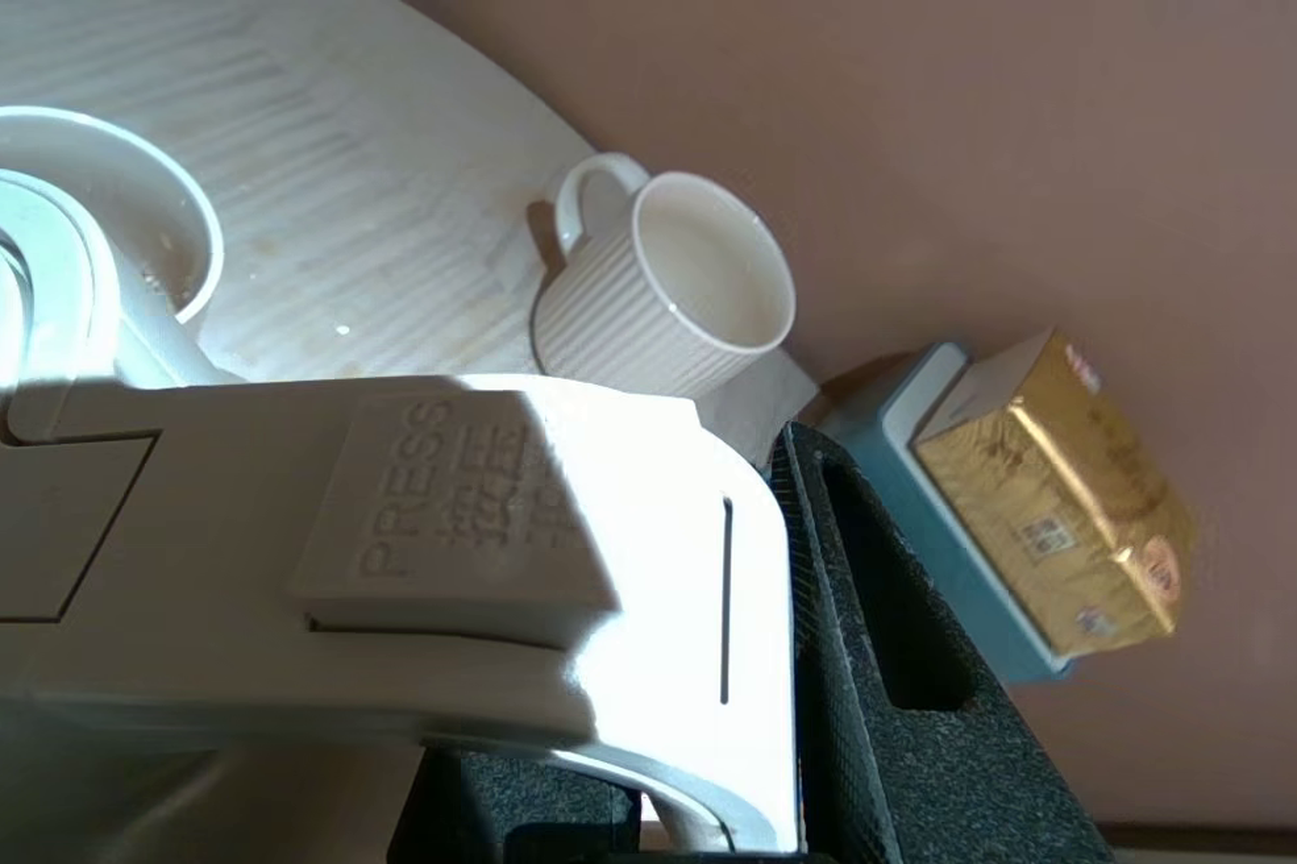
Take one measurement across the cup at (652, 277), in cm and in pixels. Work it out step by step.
True span: about 10.8 cm
Opposite edges: (567, 263), (794, 302)
Span in the image = sqrt((794 - 567)^2 + (302 - 263)^2) = 230 px
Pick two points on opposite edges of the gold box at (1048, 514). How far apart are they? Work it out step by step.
True span: about 9.4 cm
Opposite edges: (988, 556), (1143, 450)
Span in the image = sqrt((1143 - 988)^2 + (556 - 450)^2) = 188 px
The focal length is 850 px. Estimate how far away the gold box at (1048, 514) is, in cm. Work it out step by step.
Depth = focal length * true span / span in the image = 850 * 9.4 / 188 = 42.5 cm
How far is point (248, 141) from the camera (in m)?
0.373
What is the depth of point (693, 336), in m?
0.358
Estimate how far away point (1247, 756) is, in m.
0.647
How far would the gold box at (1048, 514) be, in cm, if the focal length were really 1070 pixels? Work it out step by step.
Depth = focal length * true span / span in the image = 1070 * 9.4 / 188 = 53.5 cm
